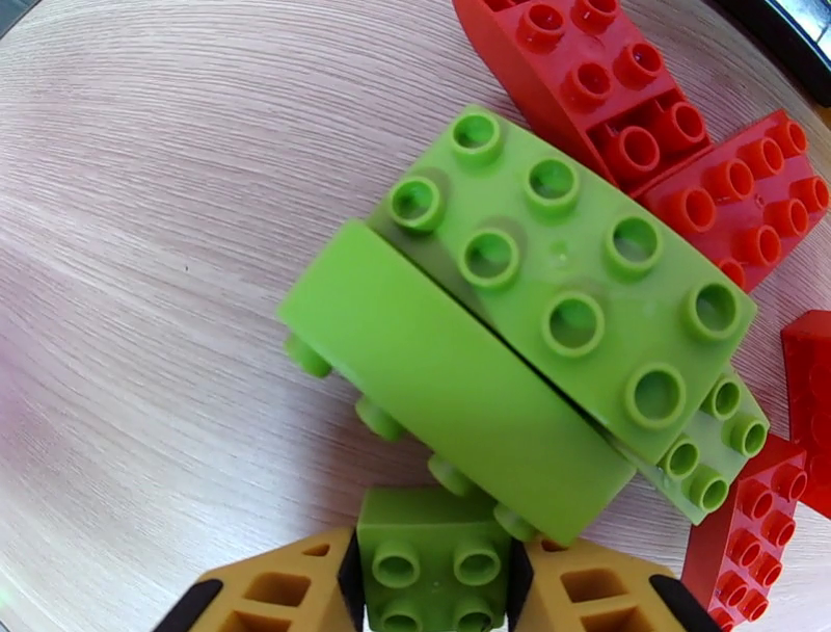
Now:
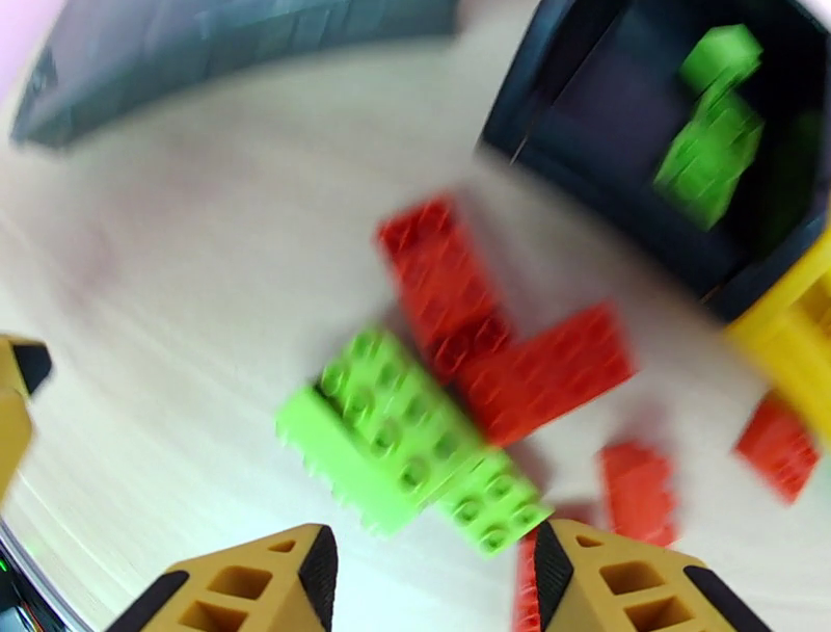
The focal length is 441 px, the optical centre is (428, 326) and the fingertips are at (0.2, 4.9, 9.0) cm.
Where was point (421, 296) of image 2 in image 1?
[558, 63]
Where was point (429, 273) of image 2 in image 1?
[562, 30]
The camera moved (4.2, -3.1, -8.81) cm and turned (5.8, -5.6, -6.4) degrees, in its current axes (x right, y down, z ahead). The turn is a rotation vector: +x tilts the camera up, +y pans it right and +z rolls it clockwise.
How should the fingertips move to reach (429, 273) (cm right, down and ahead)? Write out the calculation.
In image 1: (562, 30)
Lens distortion: too large to triangulate
Depth by eye ≈ 16.0 cm
Right of the camera = (x - centre x) × depth / focal length = (429 - 428) × 16.0 / 441 = 0.0 cm
Down from the camera = (y - centre y) × depth / focal length = (273 - 326) × 16.0 / 441 = -1.9 cm
Offset = (right, down, depth) - fingertips = (0.0, -1.9, 16.0) - (0.2, 4.9, 9.0) = (-0.2, -6.8, 7.0) cm
Between the fingers? no
